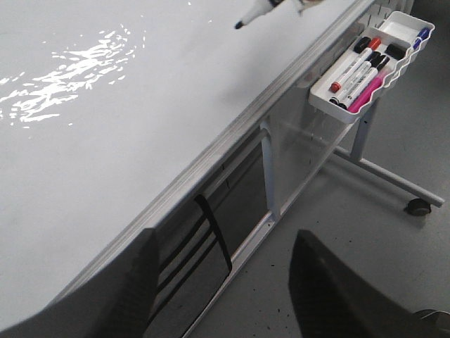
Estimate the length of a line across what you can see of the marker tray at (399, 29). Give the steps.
True size ≈ 10.2 cm
Opposite edges: (351, 45), (394, 85)
Apparent size = sqrt((394 - 351)^2 + (85 - 45)^2) = 59 px
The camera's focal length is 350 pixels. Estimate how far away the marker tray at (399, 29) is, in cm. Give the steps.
Distance from the camera = focal length * true size / apparent size = 350 * 10.2 / 59 = 60.5 cm
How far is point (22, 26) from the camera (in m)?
0.249
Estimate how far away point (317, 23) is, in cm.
40.5
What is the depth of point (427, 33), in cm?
63.6
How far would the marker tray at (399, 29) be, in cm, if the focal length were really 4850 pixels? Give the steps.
Distance from the camera = focal length * true size / apparent size = 4850 * 10.2 / 59 = 838.5 cm
